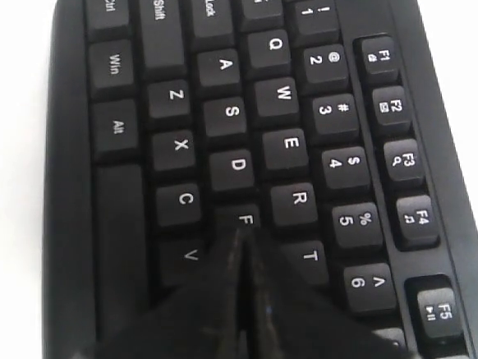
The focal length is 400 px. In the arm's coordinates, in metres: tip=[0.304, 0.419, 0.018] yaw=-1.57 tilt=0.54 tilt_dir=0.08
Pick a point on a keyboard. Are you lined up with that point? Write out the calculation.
Keyboard: at (277, 108)
Going straight down, the gripper lands at: (244, 275)
Gap right in the picture ≈ 0.010 m
Gap up in the picture ≈ 0.058 m
Picture right, in the arm's axes = (cos(yaw), sin(yaw)) = (cos(-1.57), sin(-1.57)) = (0.001, -1.000)
Picture up, in the arm's axes = (-sin(yaw), cos(yaw)) = (1.000, 0.001)
Move = gap right × picture right + gap up × picture up = 0.010 × (0.001, -1.000) + 0.058 × (1.000, 0.001) = (0.058, -0.010) m
Target = tip + move = (0.304, 0.419) + (0.058, -0.010) = (0.362, 0.409) m
Length of the move = √(0.058² + (-0.010)²) = 0.059 m
Lined up (within 0.02 m)? 0.059 ≥ 0.02, so no
